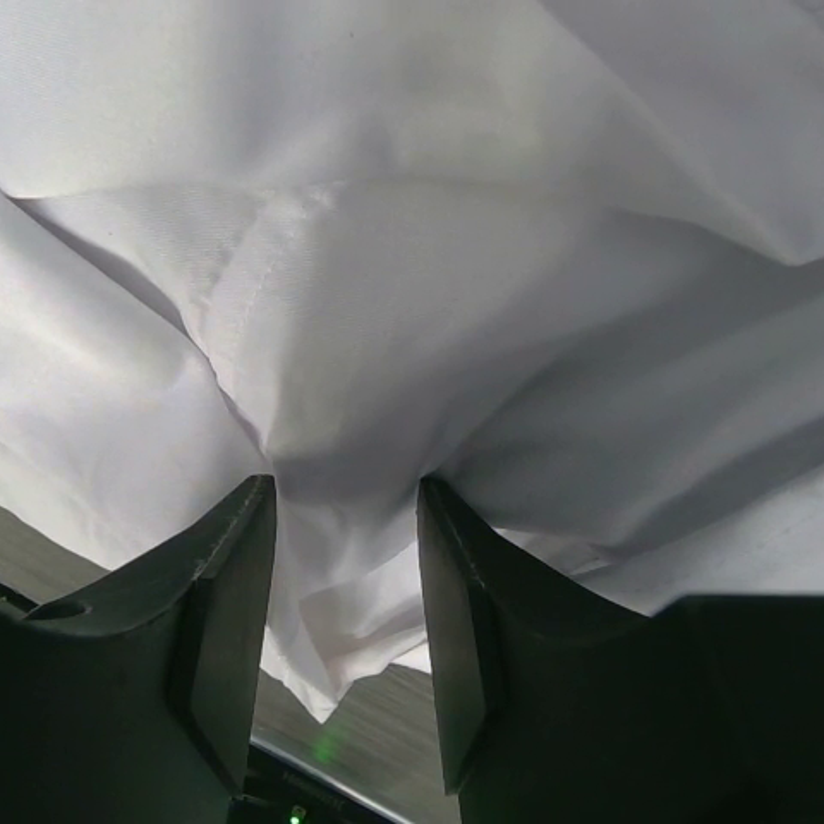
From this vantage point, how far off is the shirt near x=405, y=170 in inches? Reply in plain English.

The camera is separated from the shirt near x=405, y=170 by 4 inches.

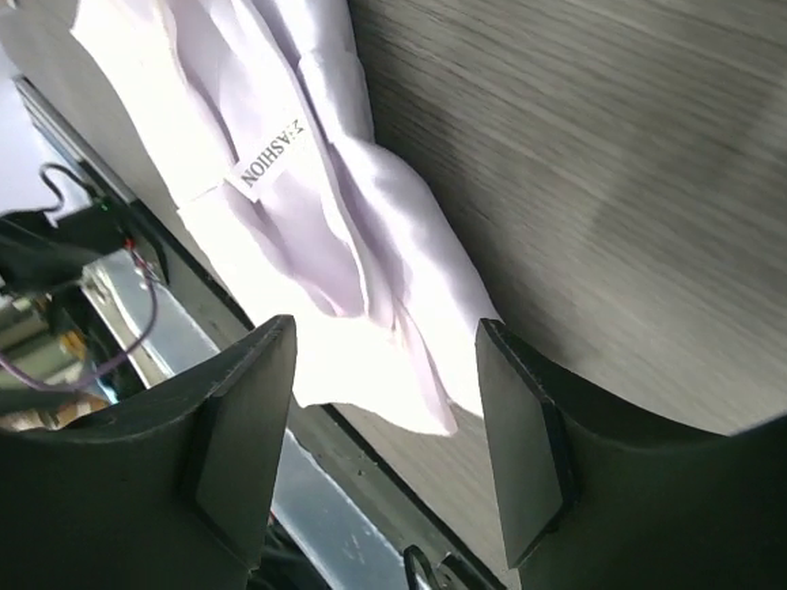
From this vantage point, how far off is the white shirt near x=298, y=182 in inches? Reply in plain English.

The camera is separated from the white shirt near x=298, y=182 by 8 inches.

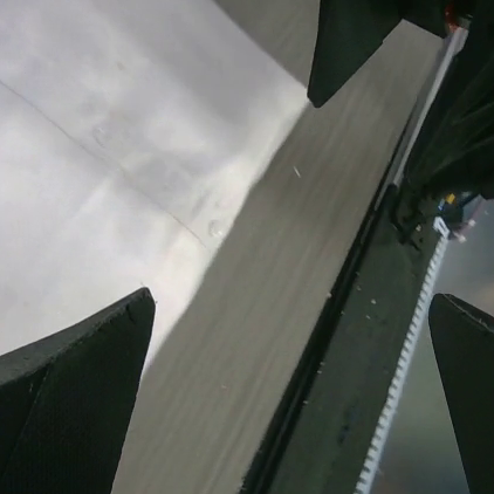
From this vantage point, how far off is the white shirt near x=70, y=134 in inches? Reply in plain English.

The camera is separated from the white shirt near x=70, y=134 by 10 inches.

